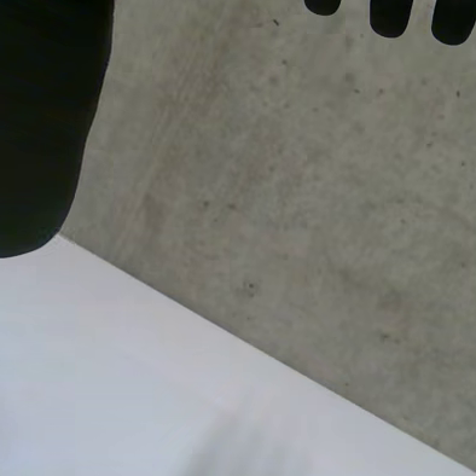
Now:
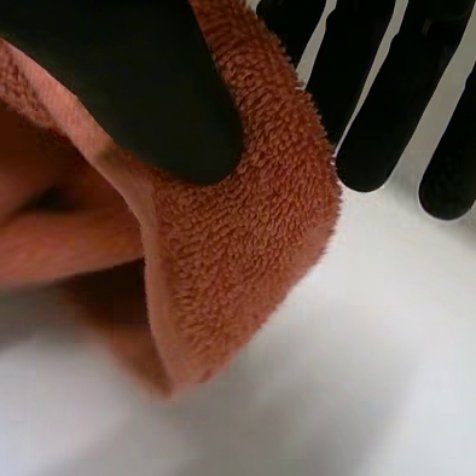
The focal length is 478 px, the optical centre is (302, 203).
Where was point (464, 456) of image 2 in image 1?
out of view
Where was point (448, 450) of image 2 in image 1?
out of view
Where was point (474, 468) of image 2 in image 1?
out of view
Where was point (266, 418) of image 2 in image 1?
out of view
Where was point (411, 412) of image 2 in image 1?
out of view
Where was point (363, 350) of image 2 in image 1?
out of view
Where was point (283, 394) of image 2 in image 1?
out of view
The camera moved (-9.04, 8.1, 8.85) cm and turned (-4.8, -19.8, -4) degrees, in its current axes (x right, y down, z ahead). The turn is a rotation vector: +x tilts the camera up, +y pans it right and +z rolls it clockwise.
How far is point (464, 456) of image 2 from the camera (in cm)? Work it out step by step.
Match in image 1: out of view, so can't triangulate
Depth ≈ 25.1 cm
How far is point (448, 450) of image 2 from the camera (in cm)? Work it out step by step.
Match in image 1: out of view, so can't triangulate
Depth ≈ 25.0 cm
